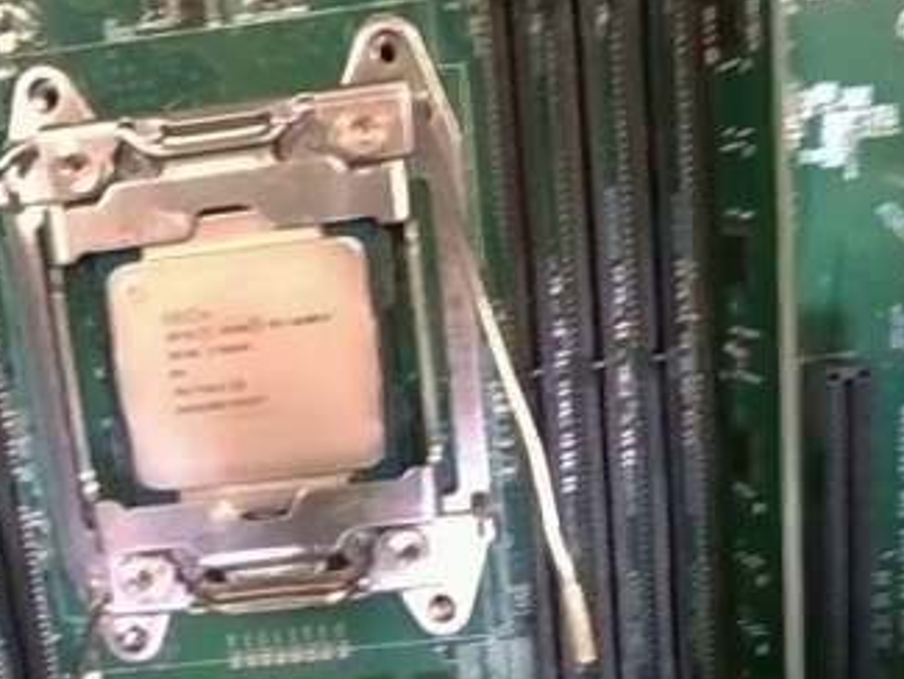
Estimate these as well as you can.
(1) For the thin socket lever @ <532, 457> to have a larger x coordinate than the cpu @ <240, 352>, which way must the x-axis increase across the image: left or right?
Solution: right
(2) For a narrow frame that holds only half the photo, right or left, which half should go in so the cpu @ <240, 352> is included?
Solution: left
